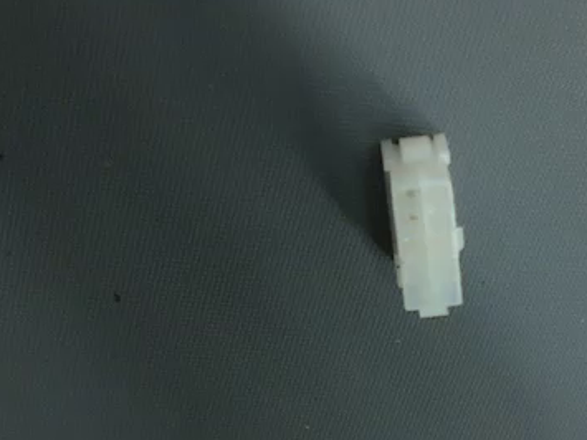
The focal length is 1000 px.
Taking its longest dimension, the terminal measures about 30mm.
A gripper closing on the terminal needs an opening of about 12mm.
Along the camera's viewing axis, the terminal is 166mm out.
